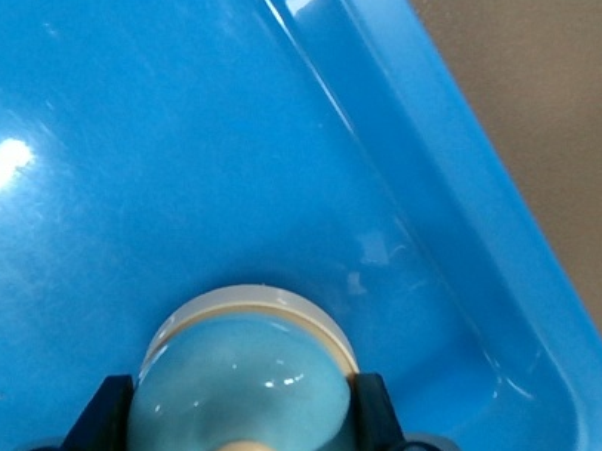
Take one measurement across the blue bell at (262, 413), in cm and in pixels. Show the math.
True span ≈ 5.2 cm
Edge pixels: (129, 413), (349, 413)
Span in the image = 349 − 129 = 220 px
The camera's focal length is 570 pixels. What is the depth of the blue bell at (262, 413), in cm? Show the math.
Distance = focal length × true span ÷ span in the image = 570 × 5.2 ÷ 220 = 13.5 cm
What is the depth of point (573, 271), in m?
0.173
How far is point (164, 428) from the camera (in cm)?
12.7
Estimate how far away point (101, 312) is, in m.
0.169
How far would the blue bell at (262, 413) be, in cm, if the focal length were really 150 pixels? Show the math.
Distance = focal length × true span ÷ span in the image = 150 × 5.2 ÷ 220 = 3.5 cm
